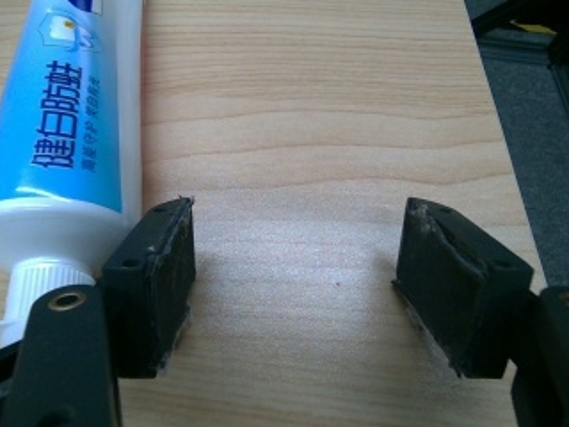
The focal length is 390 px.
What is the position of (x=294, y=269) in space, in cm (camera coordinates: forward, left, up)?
(11.0, -0.3, -1.6)

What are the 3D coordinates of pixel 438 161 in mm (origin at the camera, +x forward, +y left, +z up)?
(130, -51, 17)

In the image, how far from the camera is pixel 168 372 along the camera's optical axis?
9.6 centimetres

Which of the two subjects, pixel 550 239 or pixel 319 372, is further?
pixel 550 239

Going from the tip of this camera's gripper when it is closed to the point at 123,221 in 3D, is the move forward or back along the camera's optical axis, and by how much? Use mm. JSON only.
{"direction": "back", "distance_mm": 30}

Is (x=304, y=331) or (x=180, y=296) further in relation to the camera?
(x=304, y=331)

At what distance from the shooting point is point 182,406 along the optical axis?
0.09m

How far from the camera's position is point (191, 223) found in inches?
3.56

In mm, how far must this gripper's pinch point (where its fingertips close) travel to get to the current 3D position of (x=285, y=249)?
5

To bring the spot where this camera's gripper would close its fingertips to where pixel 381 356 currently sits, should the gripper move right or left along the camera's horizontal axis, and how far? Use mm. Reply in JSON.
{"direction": "right", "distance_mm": 21}

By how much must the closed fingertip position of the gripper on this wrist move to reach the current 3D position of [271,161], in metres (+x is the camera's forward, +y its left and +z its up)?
(0.015, 0.008, 0.024)

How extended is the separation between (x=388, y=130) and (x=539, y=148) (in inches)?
40.70

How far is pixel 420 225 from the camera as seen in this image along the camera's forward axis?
8.7cm

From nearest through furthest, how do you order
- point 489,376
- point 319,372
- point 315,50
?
point 489,376 → point 319,372 → point 315,50

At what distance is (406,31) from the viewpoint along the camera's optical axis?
6.36 inches

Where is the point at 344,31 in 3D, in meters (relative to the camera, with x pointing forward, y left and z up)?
(0.160, -0.024, 0.075)

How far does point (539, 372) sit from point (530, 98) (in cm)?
120.9

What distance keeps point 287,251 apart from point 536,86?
1.23m

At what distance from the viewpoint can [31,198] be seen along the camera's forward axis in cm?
7.3

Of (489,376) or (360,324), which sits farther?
(360,324)

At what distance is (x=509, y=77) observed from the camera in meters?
1.09

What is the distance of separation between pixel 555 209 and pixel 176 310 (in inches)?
40.73

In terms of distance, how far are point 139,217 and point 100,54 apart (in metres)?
0.05

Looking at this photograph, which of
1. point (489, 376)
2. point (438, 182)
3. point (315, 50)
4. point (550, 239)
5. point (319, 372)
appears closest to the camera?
point (489, 376)

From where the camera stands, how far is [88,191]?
79mm

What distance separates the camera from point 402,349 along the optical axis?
0.10 meters
